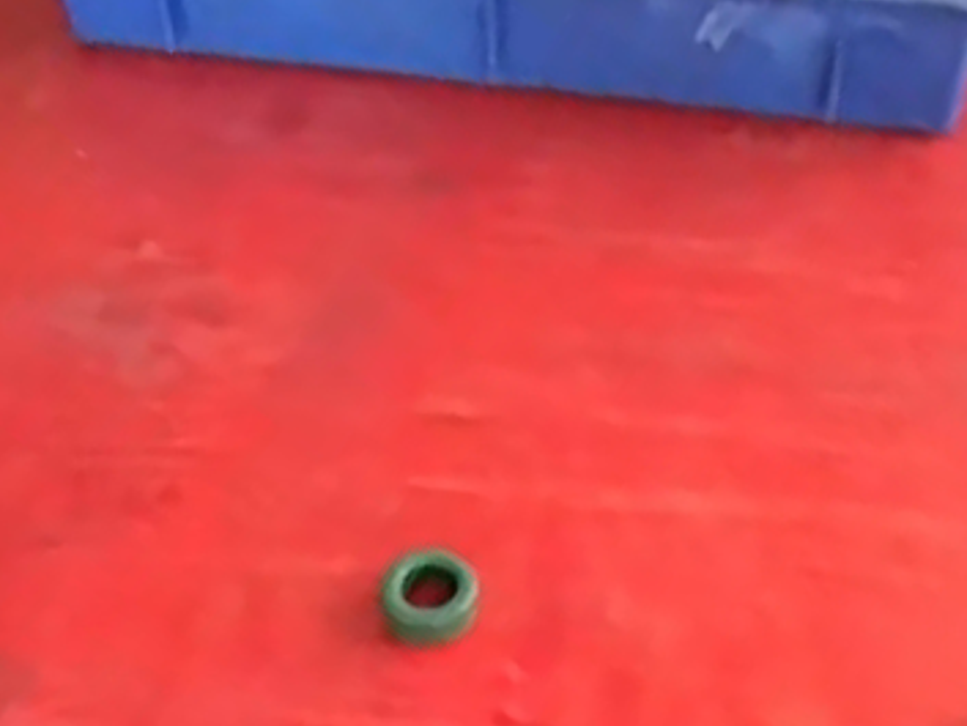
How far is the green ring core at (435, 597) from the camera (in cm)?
55.7
